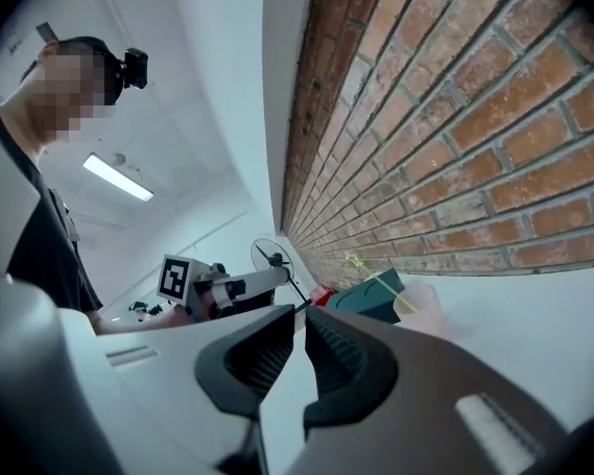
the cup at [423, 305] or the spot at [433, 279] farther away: the spot at [433, 279]
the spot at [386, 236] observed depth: 466 mm
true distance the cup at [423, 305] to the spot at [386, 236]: 293 mm
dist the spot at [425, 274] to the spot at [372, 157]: 365 mm
